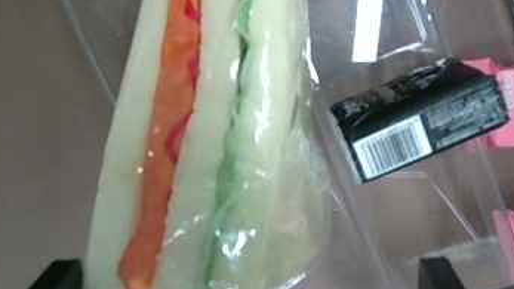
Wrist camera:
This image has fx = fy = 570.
Shift the hand to face the sandwich at pixel (206, 126): how much over and up or down?
1. 1 cm left, 4 cm up
2. 1 cm left, 4 cm down
1. 1 cm left, 4 cm up

